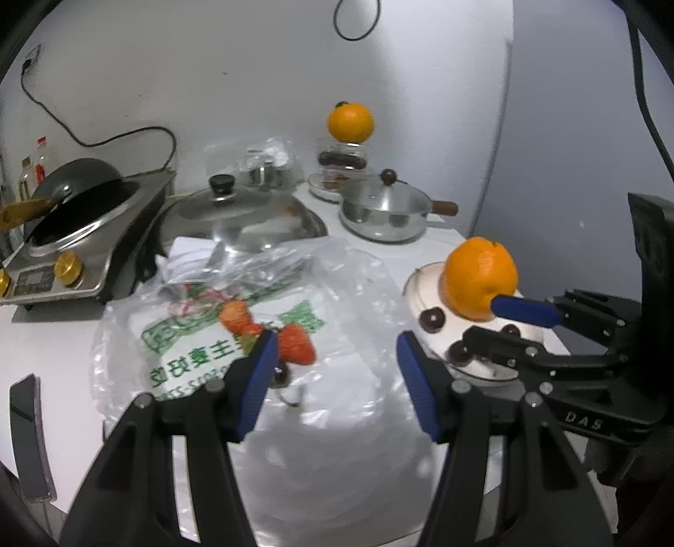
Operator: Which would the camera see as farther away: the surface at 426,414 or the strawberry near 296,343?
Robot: strawberry near 296,343
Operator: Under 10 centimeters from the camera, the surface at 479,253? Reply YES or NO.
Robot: NO.
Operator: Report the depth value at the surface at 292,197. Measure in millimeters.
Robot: 410
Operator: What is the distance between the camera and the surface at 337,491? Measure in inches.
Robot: 5
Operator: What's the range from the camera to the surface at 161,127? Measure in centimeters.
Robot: 45
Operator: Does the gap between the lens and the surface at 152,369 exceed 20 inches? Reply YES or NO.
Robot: NO.
